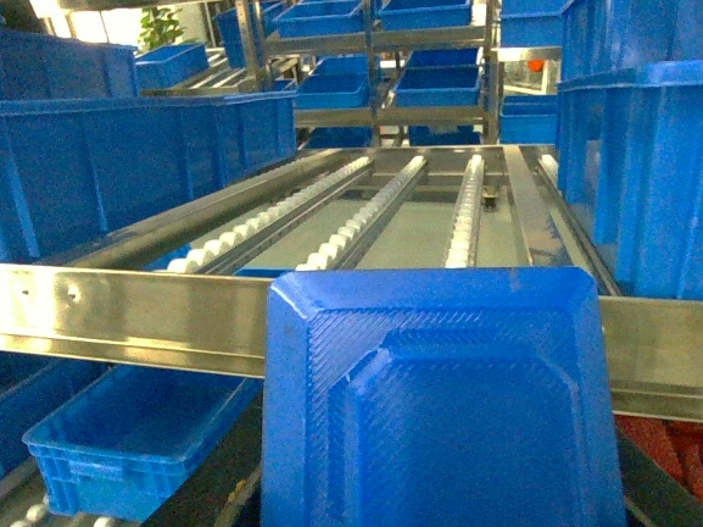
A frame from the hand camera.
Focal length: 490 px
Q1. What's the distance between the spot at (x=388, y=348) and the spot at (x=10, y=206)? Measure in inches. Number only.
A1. 23.4

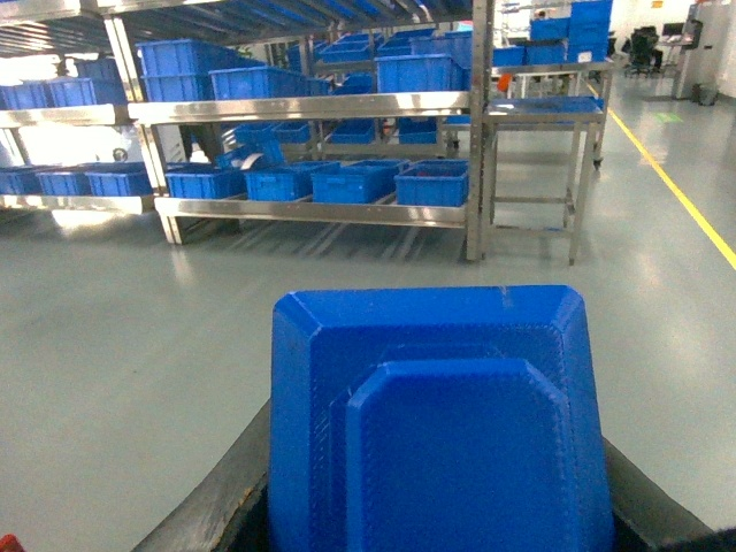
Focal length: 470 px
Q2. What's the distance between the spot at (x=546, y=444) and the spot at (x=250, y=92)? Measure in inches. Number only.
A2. 99.3

